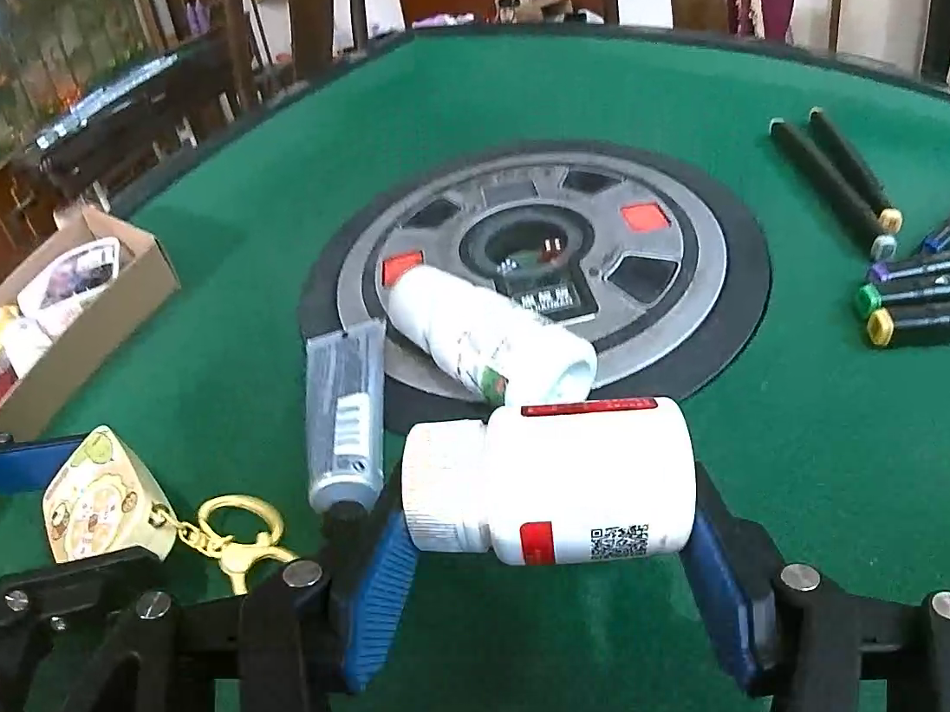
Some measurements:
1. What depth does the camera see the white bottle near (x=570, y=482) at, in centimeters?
~9 centimeters
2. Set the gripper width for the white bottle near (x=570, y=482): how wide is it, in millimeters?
~31 millimeters
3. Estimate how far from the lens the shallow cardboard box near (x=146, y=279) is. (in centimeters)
~25 centimeters
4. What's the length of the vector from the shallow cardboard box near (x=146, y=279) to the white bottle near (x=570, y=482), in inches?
~12 inches
